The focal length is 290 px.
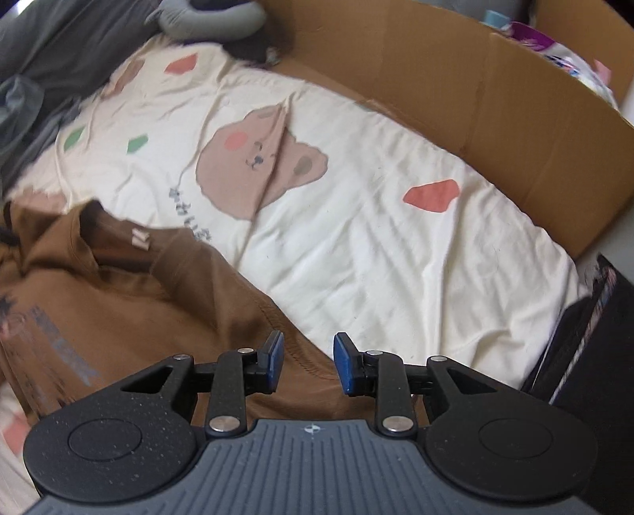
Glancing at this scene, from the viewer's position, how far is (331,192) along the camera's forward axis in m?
0.310

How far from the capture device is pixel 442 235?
27.9cm

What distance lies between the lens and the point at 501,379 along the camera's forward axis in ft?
0.661

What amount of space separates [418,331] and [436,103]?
0.333 metres

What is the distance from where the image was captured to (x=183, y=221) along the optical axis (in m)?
0.287

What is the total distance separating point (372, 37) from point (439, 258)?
40.3cm

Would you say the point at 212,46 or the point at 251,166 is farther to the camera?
the point at 212,46

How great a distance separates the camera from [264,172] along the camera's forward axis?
32.3 centimetres

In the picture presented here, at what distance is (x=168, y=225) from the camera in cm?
28.5

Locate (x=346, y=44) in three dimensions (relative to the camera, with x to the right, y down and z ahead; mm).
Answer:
(55, -423, 438)

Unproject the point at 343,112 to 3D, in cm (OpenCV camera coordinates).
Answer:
(3.9, -23.6, 40.2)

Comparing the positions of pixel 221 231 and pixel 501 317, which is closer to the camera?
pixel 501 317

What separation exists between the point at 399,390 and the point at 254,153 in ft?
1.107

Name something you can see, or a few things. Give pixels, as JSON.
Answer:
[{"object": "grey cushion", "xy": [206, 15]}]

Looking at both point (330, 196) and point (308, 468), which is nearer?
point (308, 468)

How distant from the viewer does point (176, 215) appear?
0.957ft

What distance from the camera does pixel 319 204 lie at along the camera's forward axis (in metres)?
0.301

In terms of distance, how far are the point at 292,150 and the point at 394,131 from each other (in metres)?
0.154
